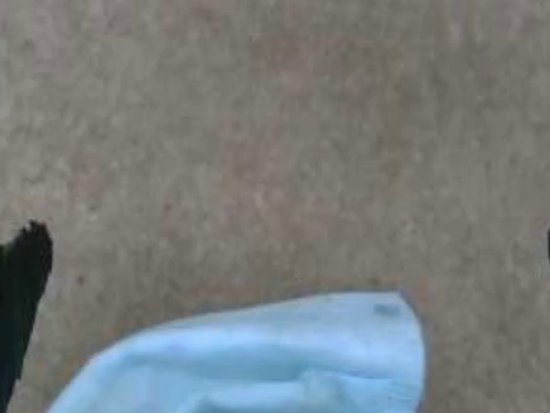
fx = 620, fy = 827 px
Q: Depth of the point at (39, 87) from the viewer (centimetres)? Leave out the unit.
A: 18.6
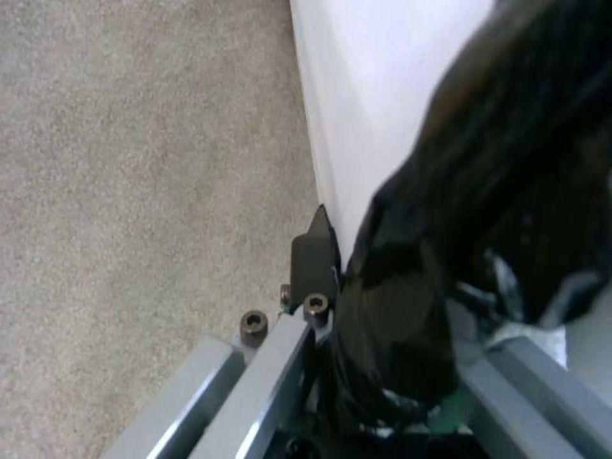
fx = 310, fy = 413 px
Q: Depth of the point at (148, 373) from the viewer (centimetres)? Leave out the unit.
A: 29.2
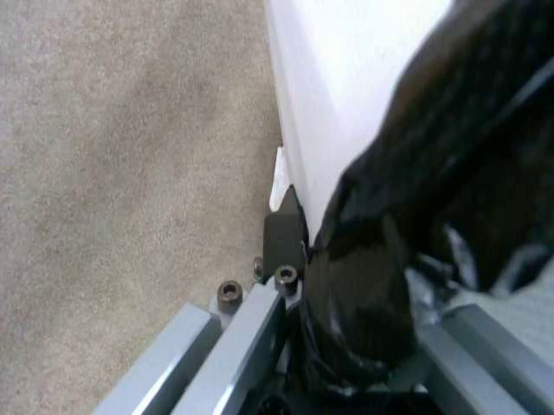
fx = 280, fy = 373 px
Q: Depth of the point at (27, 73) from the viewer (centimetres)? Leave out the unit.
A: 29.1
